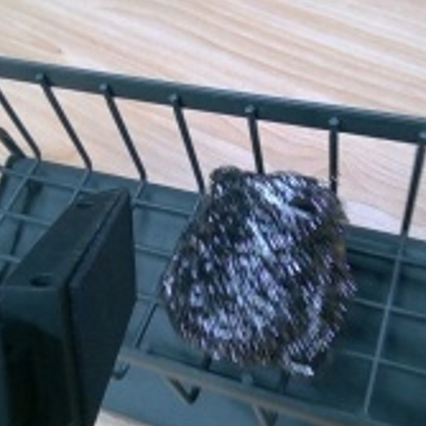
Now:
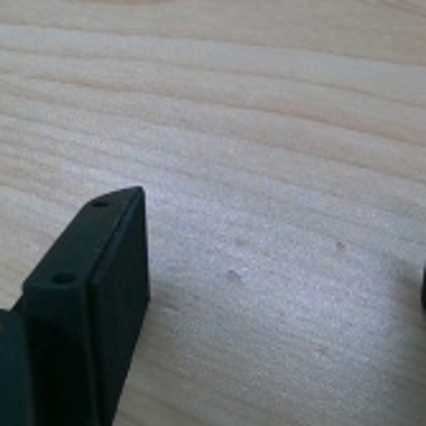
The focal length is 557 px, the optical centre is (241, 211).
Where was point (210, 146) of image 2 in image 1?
out of view
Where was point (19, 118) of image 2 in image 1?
out of view
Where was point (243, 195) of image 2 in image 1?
out of view
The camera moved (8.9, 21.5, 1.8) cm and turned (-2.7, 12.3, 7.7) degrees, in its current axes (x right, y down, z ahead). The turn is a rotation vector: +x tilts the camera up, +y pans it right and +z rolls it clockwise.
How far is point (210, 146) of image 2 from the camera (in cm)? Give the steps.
Same point in image 1: out of view, so can't triangulate
Depth by eye ~ 12.7 cm
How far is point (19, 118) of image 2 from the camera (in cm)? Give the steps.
Same point in image 1: out of view, so can't triangulate
Depth by eye ~ 13.2 cm
